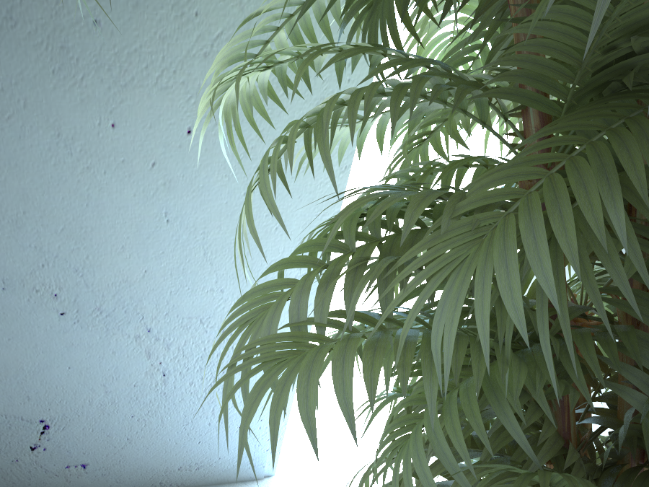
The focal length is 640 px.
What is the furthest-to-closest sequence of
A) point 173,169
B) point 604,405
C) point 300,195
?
point 604,405
point 300,195
point 173,169

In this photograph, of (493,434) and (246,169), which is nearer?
(493,434)

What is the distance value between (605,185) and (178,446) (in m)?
2.04

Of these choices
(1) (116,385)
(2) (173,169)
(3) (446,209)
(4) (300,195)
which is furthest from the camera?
(1) (116,385)

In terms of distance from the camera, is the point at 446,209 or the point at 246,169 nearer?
the point at 446,209

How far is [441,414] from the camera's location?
67cm

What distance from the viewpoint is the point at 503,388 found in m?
0.51

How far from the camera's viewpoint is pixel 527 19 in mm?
437

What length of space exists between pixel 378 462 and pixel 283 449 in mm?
2245

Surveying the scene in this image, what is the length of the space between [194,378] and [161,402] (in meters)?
0.15

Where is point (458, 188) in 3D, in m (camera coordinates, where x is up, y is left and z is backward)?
(0.05, -0.11, -0.55)

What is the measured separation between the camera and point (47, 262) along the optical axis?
156 cm

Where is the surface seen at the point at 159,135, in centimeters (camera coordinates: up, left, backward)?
(24, 37, -141)

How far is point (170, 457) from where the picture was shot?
224 centimetres

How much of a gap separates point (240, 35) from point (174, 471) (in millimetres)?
1923

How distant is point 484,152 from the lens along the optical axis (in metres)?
1.15

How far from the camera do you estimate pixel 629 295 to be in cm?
44

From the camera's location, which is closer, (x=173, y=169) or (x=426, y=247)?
(x=426, y=247)

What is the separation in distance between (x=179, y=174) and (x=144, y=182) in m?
0.08

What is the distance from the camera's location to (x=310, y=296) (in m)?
1.88

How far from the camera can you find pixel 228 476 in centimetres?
241

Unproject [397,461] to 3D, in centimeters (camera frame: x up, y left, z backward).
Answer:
(-18, -6, -53)

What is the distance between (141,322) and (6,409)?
0.52 meters
